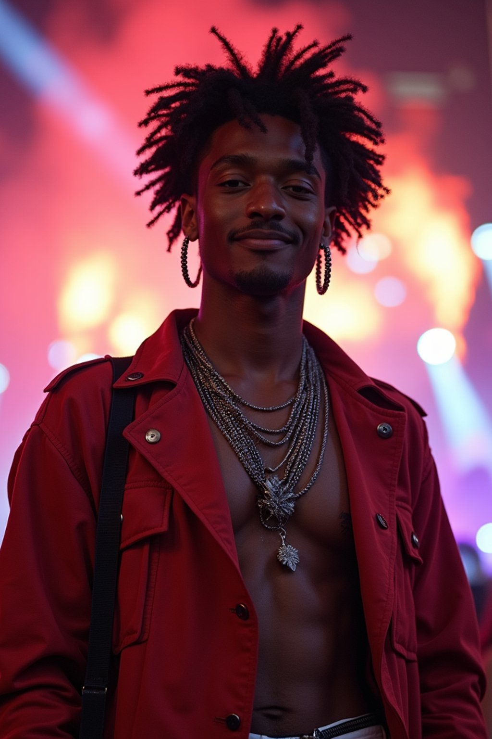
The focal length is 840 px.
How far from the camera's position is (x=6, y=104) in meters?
3.57

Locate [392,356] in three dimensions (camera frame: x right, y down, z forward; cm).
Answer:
(64, -6, 368)

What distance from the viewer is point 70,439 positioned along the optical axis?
5.34ft

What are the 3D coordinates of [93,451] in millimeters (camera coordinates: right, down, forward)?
(-296, 158, 1635)

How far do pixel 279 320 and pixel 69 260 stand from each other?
67.9 inches

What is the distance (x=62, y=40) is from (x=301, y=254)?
2.31 meters

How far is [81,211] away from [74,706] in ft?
7.98

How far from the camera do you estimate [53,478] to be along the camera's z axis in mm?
1592

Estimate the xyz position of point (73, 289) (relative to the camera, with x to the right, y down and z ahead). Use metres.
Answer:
(-0.71, -0.33, 3.46)

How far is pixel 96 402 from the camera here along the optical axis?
5.57 ft

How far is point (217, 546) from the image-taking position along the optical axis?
5.11 feet

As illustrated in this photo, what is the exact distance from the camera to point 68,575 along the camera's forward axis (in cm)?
156

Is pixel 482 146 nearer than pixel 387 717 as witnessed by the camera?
No

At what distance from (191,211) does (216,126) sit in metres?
0.22

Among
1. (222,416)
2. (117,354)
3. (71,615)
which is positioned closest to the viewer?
(71,615)

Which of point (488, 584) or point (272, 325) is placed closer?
point (272, 325)

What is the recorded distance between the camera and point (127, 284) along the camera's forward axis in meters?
3.53

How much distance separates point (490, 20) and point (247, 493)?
316cm

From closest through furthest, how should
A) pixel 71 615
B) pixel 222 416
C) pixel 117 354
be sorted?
pixel 71 615 → pixel 222 416 → pixel 117 354

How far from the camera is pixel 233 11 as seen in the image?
12.6ft

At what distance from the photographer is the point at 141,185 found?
144 inches

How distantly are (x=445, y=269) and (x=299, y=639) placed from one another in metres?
2.50
